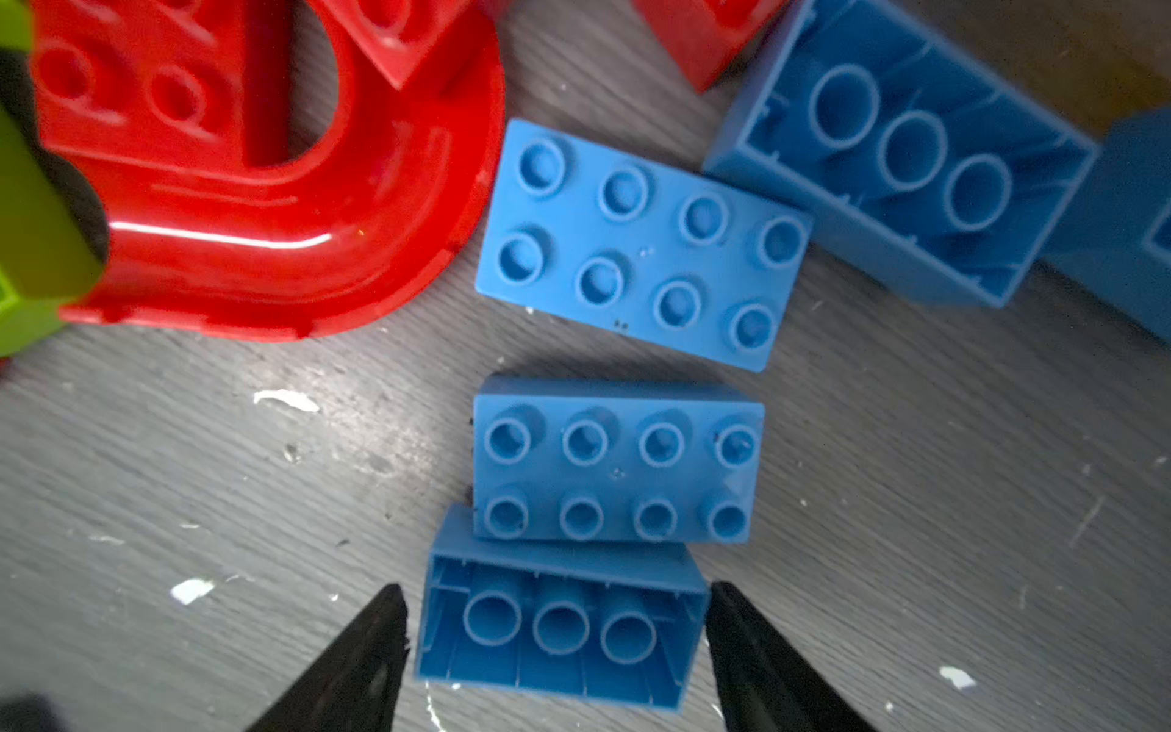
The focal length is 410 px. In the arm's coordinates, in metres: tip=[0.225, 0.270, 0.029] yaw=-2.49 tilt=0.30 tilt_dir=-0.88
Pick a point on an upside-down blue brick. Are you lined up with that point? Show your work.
Upside-down blue brick: pixel (562, 627)
Going straight down, the gripper lands at: (559, 602)
Gap right in the picture ≈ 0.001 m
Gap up in the picture ≈ -0.007 m
Picture right, in the arm's axes = (cos(yaw), sin(yaw)) = (cos(-2.49), sin(-2.49)) = (-0.795, -0.606)
Picture up, in the arm's axes = (-sin(yaw), cos(yaw)) = (0.606, -0.795)
Move = gap right × picture right + gap up × picture up = 0.001 × (-0.795, -0.606) + (-0.007) × (0.606, -0.795) = (-0.005, 0.005) m
New position = tip + move = (0.225, 0.270) + (-0.005, 0.005) = (0.220, 0.275) m
Length of the move = √((-0.005)² + 0.005²) = 0.007 m
Lined up (within 0.02 m)? 0.007 < 0.02, so yes
